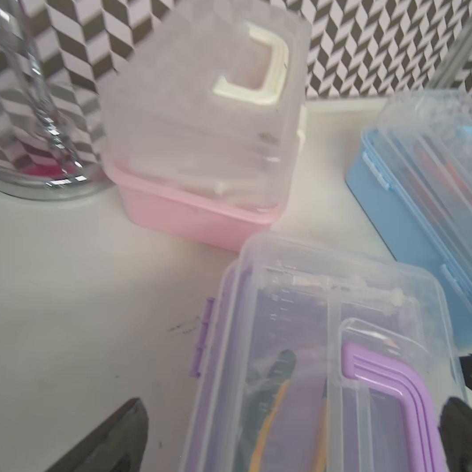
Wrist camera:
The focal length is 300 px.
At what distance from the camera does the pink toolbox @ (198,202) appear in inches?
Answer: ~10.0 in
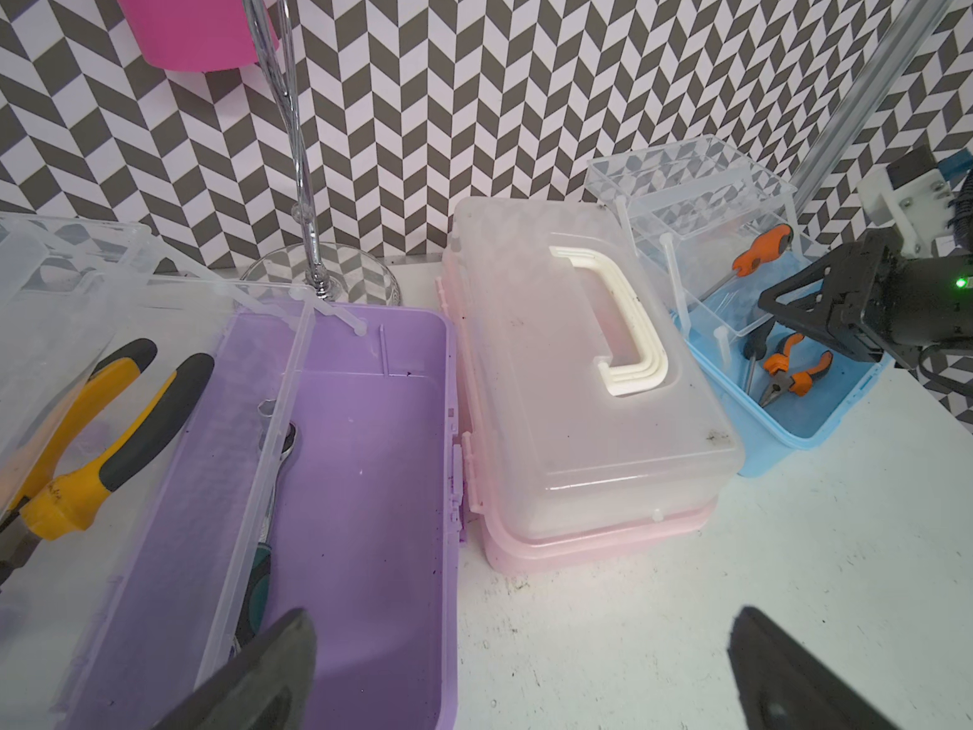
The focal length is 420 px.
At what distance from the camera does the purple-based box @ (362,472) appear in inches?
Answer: ~12.8 in
